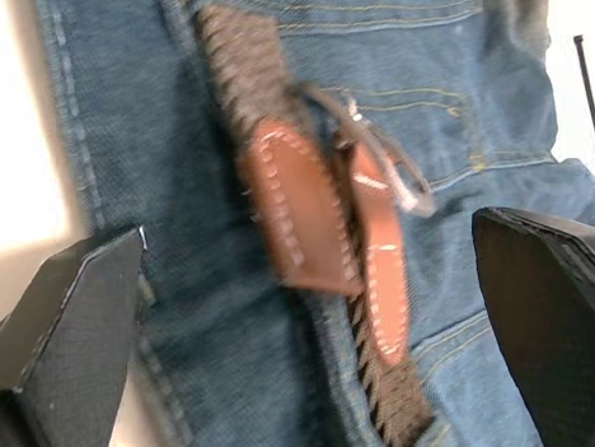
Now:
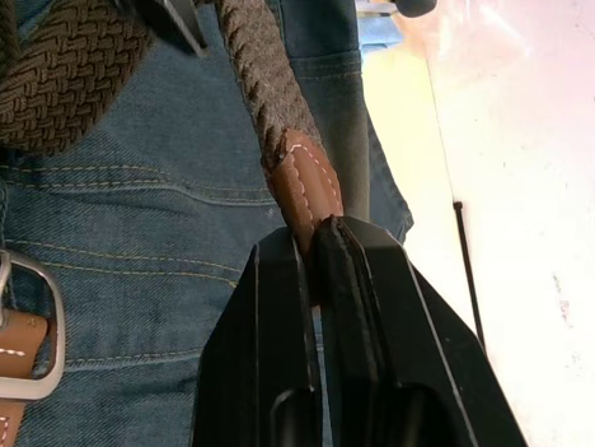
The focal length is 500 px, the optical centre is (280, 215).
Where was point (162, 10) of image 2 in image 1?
out of view
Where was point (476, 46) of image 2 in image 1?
out of view
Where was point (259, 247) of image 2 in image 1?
on the gripper
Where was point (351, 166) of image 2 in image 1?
out of view
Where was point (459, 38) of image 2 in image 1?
out of view
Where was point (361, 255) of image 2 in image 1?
on the gripper
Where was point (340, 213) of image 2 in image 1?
on the gripper
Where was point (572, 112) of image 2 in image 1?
out of view
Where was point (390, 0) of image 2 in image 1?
out of view
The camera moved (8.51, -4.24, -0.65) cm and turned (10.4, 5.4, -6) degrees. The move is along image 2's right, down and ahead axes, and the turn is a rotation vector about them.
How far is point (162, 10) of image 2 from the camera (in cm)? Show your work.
Same point in image 1: out of view, so can't triangulate
Depth ≈ 10.1 cm
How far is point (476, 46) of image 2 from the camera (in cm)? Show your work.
Same point in image 1: out of view, so can't triangulate
Depth ≈ 62.8 cm
